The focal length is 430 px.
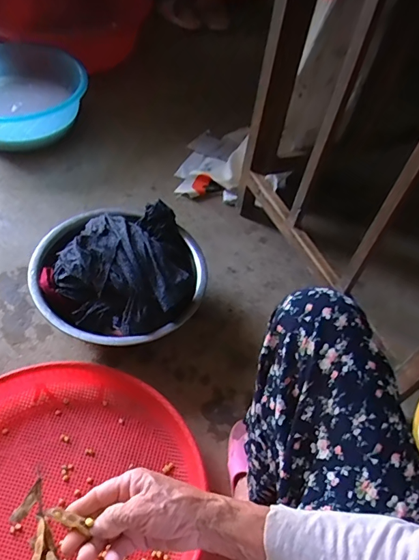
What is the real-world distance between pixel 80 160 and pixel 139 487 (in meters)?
1.102

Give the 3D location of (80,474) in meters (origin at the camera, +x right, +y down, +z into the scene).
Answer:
(-0.213, 0.320, 0.668)

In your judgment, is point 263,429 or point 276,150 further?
point 276,150

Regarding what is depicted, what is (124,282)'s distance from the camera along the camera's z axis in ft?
2.556

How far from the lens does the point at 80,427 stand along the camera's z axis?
723 millimetres

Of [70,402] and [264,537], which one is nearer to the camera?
[264,537]

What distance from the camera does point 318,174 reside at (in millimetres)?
1188

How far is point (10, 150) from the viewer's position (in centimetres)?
126.3

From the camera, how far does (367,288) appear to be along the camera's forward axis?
105.1cm

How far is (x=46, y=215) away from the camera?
1.079 metres

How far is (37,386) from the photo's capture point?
29.70 inches

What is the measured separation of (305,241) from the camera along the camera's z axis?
93.0 centimetres

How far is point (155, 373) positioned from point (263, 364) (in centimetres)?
38.8

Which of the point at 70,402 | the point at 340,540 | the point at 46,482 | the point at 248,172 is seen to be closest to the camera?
the point at 340,540

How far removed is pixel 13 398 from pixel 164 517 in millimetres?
511

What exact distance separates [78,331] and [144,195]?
53.3 centimetres

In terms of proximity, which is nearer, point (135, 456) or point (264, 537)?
point (264, 537)

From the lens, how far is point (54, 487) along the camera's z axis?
65.0 centimetres

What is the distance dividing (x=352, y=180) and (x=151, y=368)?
2.381 feet

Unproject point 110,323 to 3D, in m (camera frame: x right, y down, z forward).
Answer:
(-0.188, 0.084, 0.803)

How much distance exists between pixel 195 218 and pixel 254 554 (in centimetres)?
90.5

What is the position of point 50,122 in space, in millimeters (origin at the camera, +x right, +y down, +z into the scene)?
(-441, -423, 1234)

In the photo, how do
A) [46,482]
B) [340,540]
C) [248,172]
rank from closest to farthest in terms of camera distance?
[340,540] < [46,482] < [248,172]
